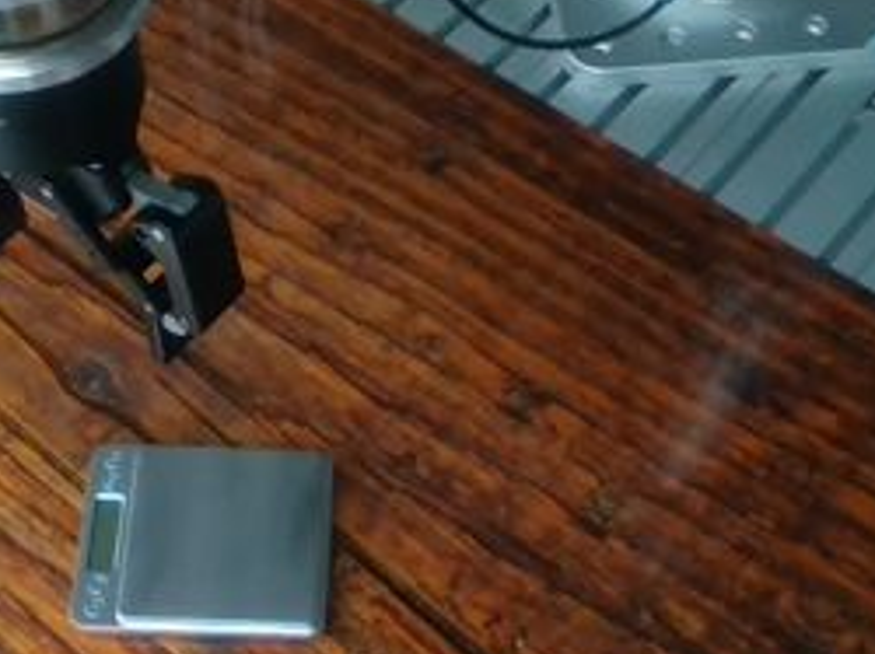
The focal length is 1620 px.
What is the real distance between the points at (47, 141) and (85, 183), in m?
0.035
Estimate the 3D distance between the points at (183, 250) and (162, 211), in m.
0.017
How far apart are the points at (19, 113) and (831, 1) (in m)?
0.570
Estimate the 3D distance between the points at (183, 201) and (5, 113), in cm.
6.6
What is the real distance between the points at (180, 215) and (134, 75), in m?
0.048
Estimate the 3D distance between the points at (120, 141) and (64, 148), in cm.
2.2
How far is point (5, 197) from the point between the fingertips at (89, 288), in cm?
4.9
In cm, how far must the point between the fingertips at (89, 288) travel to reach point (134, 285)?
6.8
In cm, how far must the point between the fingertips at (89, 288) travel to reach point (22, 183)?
7.1
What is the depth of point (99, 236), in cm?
57.0
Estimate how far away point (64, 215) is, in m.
0.565
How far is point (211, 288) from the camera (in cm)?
58.1
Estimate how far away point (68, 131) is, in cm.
52.0
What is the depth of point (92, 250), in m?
0.575
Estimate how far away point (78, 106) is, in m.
0.513
